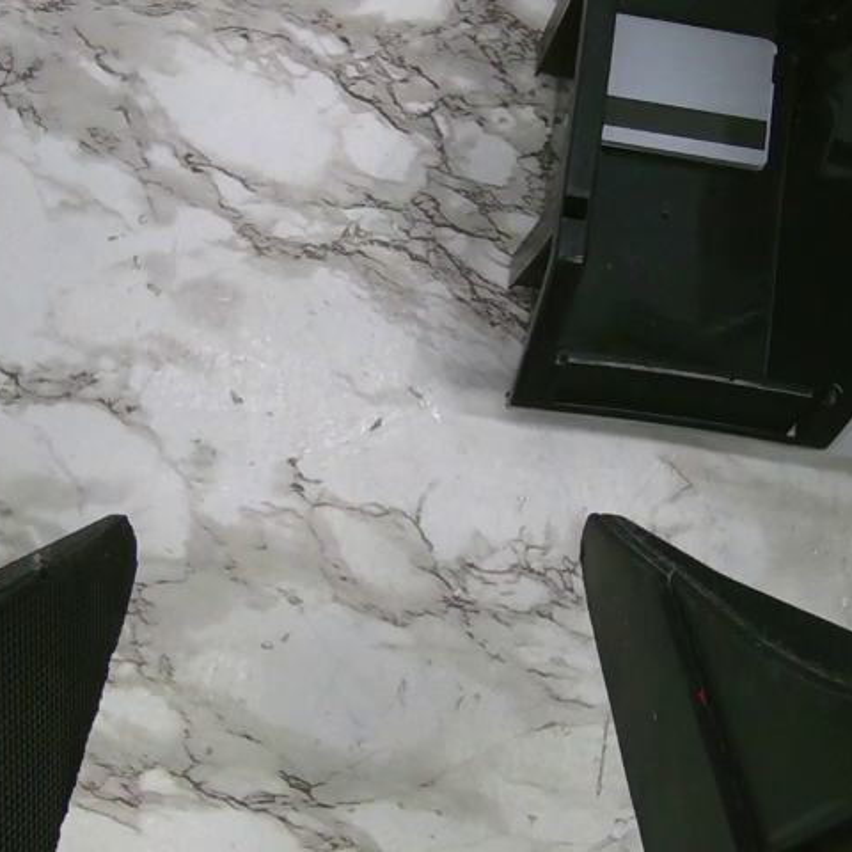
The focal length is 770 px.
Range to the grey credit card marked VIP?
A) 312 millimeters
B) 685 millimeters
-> A
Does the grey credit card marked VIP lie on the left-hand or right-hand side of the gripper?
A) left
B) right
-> B
